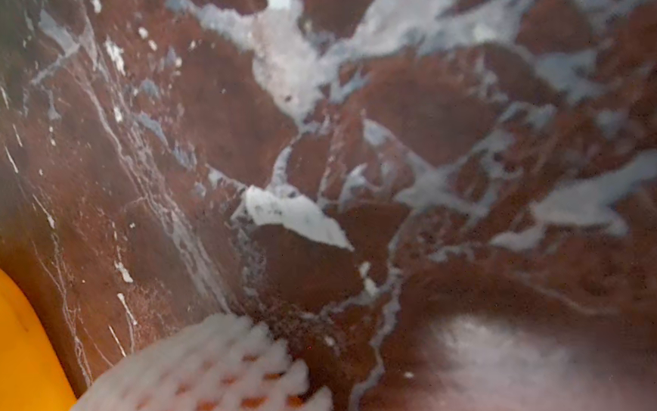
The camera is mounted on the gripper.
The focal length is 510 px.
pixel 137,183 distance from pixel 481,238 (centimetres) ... 9
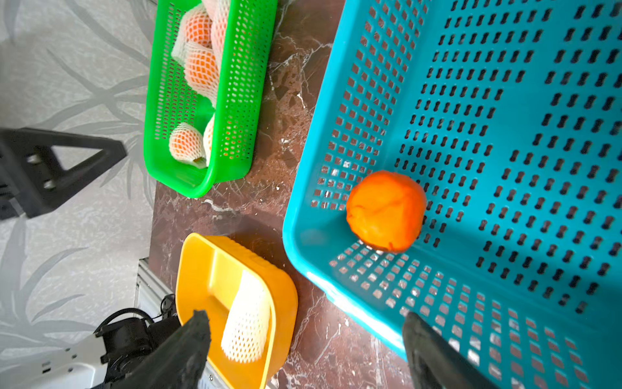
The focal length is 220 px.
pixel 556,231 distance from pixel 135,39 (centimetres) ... 89
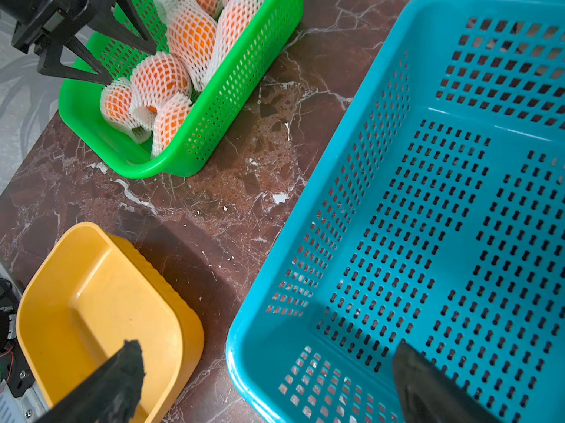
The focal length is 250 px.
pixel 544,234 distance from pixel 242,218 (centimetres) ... 30
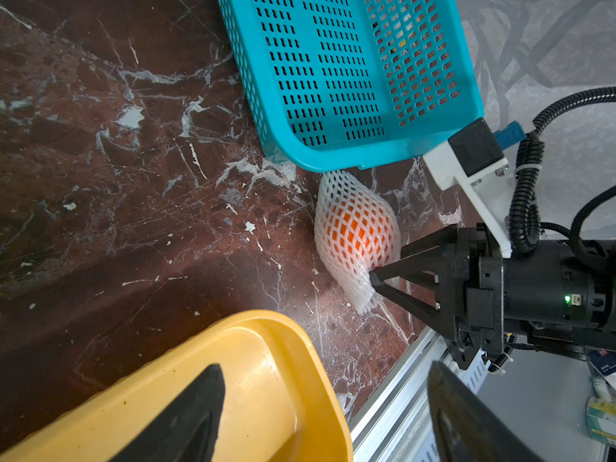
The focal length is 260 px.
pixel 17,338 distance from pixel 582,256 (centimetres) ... 36
